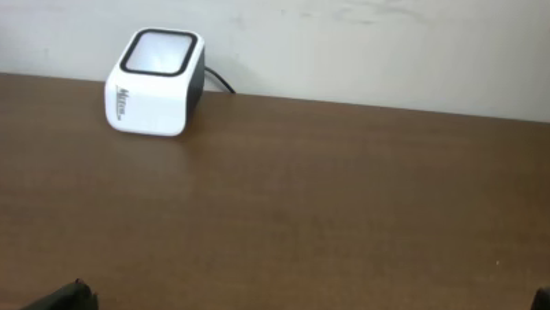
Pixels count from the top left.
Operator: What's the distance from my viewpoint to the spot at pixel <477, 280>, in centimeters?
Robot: Estimated at 34.0 centimeters.
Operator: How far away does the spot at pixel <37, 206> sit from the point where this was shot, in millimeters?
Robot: About 396 millimeters.
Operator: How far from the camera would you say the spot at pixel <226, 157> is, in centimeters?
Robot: It's 48.3 centimeters away.
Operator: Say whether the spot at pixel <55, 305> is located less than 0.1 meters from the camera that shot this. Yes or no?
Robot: yes
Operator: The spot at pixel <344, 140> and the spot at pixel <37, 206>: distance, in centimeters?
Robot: Roughly 32.2 centimeters.
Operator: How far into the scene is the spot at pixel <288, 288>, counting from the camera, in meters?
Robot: Its depth is about 0.326 meters.
